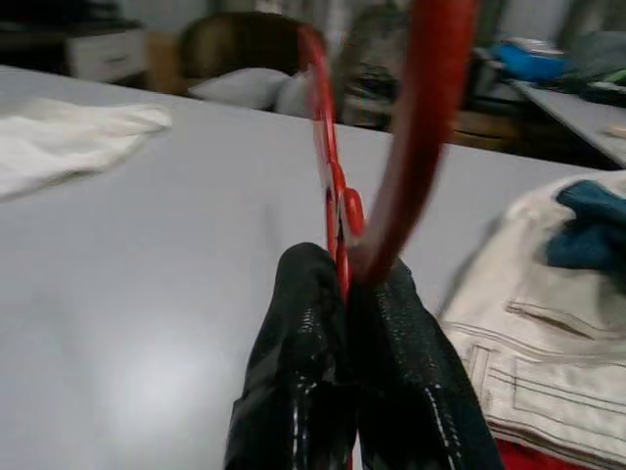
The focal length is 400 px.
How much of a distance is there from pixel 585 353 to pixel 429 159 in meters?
0.26

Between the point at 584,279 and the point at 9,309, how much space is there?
41.5 cm

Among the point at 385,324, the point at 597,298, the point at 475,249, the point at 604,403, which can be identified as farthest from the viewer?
the point at 475,249

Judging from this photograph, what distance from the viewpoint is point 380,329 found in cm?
6.2

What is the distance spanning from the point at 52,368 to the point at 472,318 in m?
0.27

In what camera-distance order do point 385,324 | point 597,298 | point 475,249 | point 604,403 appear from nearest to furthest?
point 385,324
point 604,403
point 597,298
point 475,249

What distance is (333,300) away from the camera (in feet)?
0.22

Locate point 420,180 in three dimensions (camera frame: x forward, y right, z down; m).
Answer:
(0.063, 0.017, -0.008)

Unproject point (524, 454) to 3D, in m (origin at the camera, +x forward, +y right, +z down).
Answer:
(0.203, 0.110, 0.117)

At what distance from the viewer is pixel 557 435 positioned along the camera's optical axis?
0.20 metres

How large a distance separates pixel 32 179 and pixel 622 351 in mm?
502

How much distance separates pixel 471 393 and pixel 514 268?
305 mm

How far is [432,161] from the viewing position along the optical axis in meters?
0.06

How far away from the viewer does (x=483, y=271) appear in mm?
338

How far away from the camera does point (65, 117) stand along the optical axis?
1.627 feet

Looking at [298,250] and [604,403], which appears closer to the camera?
[298,250]

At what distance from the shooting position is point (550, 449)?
199 millimetres

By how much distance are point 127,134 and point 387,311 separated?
52.8 cm

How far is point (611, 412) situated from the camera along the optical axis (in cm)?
21.0

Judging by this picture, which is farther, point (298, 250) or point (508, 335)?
point (508, 335)

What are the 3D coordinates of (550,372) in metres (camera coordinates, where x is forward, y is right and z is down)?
(0.235, 0.142, 0.086)

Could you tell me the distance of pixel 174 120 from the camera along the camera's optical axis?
57.1 cm
